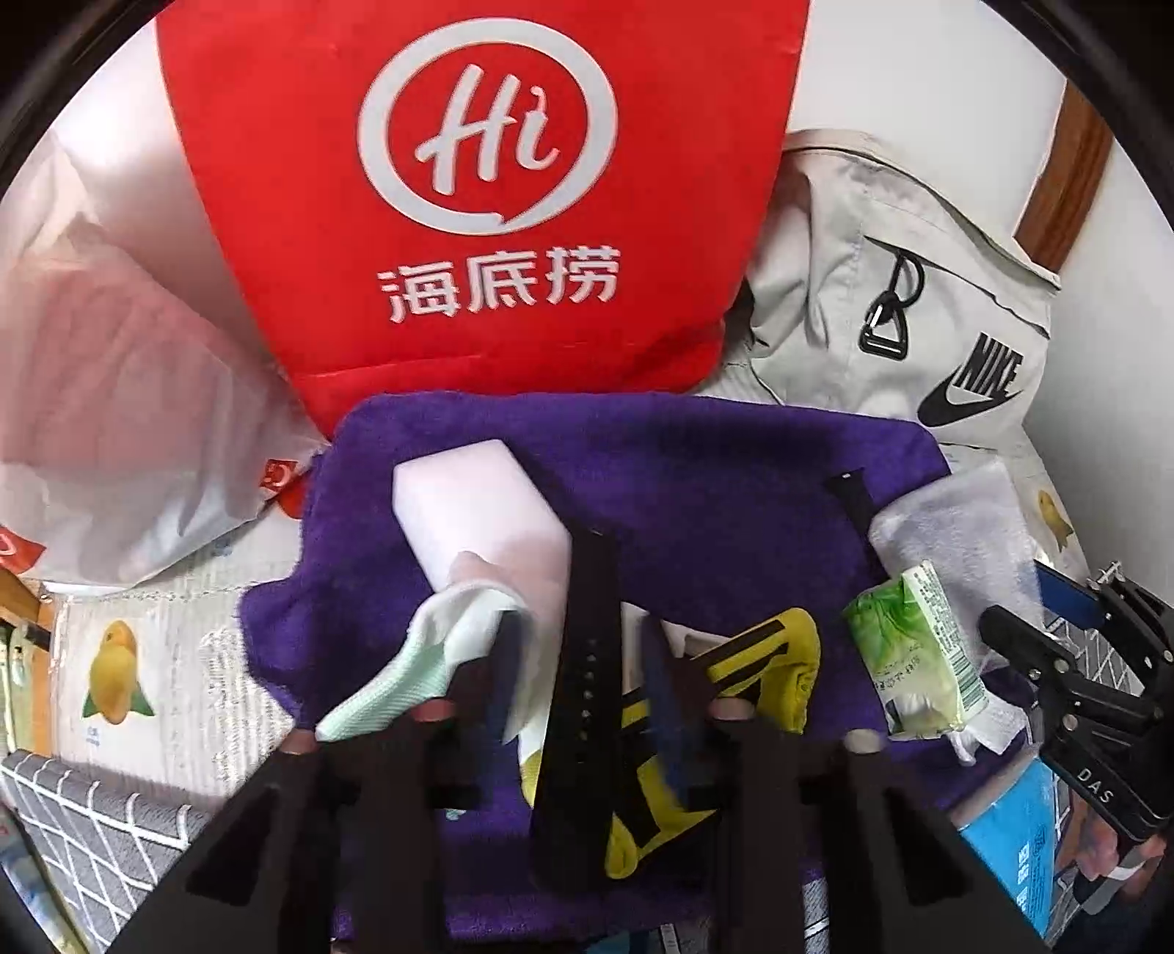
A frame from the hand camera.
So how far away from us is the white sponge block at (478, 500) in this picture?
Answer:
17.0 cm
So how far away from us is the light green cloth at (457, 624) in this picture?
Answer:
12.1 cm
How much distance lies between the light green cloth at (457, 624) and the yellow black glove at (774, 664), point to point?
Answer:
10.0 cm
